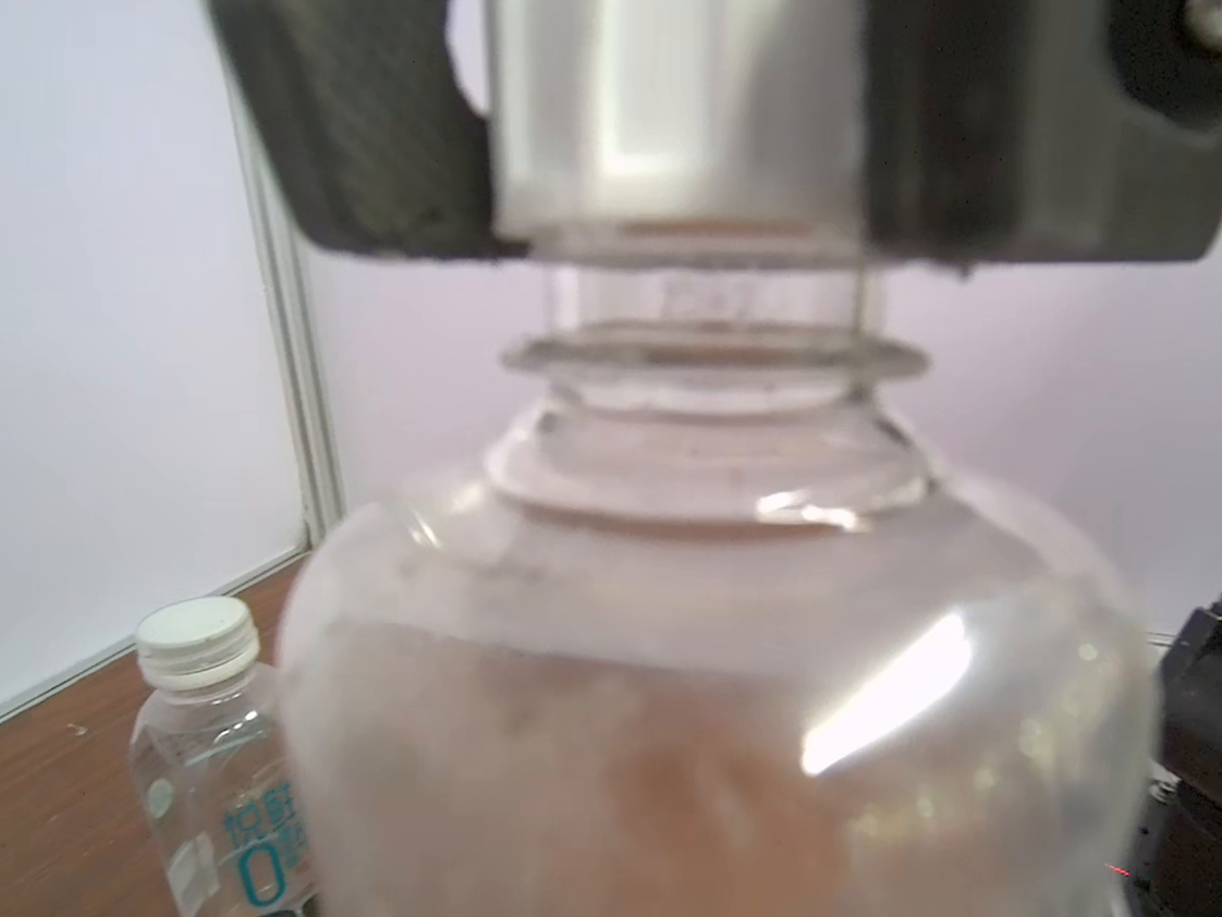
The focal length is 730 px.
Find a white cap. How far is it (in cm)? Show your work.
Position in the image: (197, 644)
Opposite edges: (186, 601), (207, 686)
Size in pixels = √((207 − 186)² + (686 − 601)²) = 88 px
Real size ≈ 3.4 cm
Depth = focal length × real size ÷ size in pixels = 730 × 3.4 ÷ 88 = 28.2 cm
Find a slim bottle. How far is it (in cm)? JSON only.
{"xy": [205, 744], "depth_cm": 29.5}
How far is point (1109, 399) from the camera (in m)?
0.535
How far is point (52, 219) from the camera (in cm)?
50.1
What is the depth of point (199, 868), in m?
0.302
